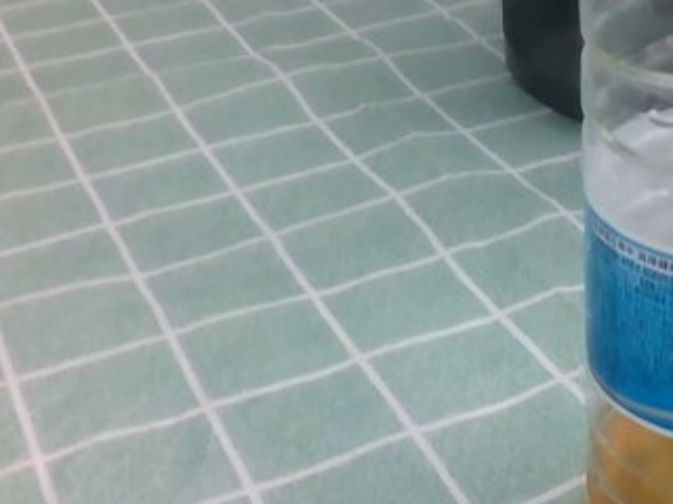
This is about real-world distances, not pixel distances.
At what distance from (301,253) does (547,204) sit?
9.1 centimetres

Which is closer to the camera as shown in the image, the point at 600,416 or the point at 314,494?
the point at 600,416

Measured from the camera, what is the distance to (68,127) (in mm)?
542

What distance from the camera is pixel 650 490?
26.7 centimetres

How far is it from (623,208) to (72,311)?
234mm

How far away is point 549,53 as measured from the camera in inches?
20.03

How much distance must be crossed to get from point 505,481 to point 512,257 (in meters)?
0.11

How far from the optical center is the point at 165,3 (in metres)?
0.65

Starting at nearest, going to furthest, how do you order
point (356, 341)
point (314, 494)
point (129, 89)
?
point (314, 494)
point (356, 341)
point (129, 89)

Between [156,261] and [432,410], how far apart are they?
5.09 inches

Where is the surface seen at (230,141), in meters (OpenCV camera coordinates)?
(-0.042, -0.044, 0.518)

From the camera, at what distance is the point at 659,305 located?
0.24 metres

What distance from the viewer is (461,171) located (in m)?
0.48

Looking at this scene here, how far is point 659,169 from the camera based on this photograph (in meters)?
0.23

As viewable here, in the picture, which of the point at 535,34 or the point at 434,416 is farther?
the point at 535,34

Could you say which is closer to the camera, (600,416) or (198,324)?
(600,416)

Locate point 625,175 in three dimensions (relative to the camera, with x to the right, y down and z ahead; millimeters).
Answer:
(54, -15, 235)

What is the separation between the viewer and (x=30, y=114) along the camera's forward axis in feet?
1.82

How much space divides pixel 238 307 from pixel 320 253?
0.130 ft

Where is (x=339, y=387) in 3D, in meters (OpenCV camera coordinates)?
(0.001, 0.040, 0.375)

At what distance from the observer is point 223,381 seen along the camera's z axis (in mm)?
384

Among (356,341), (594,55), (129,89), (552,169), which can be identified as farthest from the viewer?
(129,89)

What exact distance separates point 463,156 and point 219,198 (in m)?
0.10
